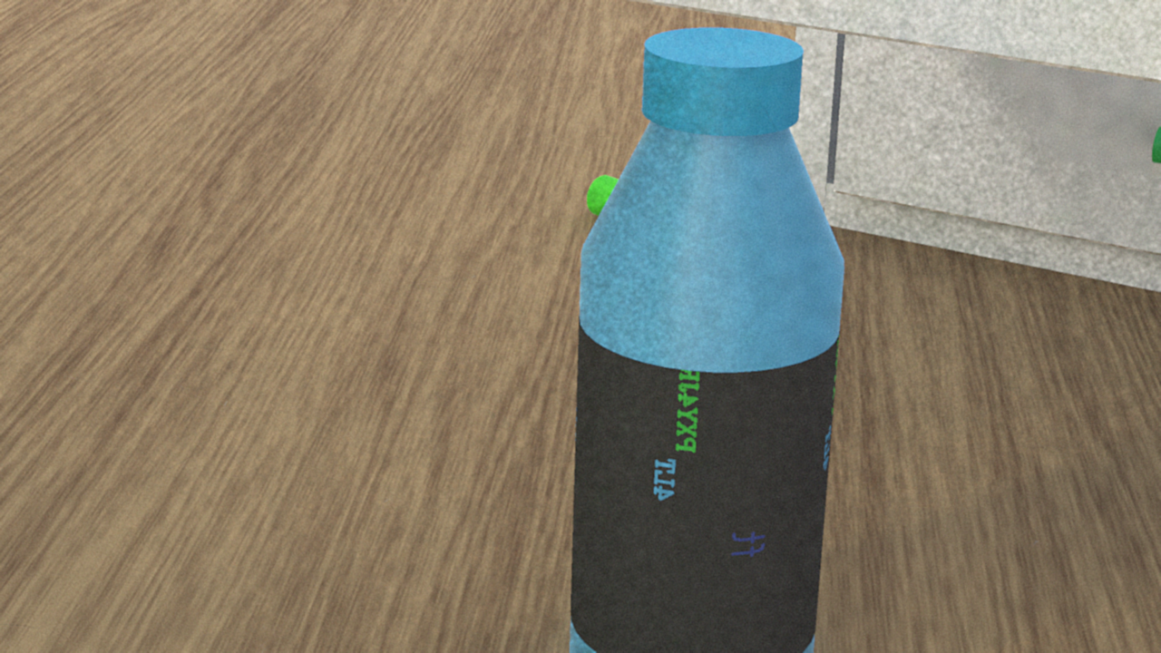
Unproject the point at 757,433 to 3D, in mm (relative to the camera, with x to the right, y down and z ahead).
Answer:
(34, 20, 393)

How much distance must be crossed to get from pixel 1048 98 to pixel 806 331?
0.954 ft

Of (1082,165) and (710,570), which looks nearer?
(710,570)

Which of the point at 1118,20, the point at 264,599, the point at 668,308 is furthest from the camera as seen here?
the point at 264,599

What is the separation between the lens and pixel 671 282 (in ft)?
1.256

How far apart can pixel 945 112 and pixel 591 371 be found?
303mm

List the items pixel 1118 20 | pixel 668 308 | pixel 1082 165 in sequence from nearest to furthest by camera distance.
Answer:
pixel 668 308
pixel 1118 20
pixel 1082 165

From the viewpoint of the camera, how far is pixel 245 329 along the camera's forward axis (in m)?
0.615

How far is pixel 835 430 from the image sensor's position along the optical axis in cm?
56.0

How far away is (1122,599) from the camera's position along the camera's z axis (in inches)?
18.82

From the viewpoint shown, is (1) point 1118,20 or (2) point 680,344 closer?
(2) point 680,344

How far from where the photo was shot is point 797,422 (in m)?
0.397

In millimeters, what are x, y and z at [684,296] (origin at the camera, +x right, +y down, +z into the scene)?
(19, -6, 382)

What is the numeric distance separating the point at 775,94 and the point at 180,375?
25.7 centimetres

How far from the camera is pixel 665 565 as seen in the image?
40.3 cm

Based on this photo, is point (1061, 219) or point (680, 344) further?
point (1061, 219)

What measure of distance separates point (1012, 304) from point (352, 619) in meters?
0.278

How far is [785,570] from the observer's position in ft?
1.341

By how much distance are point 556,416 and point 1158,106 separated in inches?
8.59

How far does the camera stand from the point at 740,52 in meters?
0.386

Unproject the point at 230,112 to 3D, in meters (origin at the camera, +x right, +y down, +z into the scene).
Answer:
(-0.140, -0.085, 0.826)

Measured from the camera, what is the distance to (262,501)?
512 millimetres

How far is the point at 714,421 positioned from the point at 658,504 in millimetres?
21
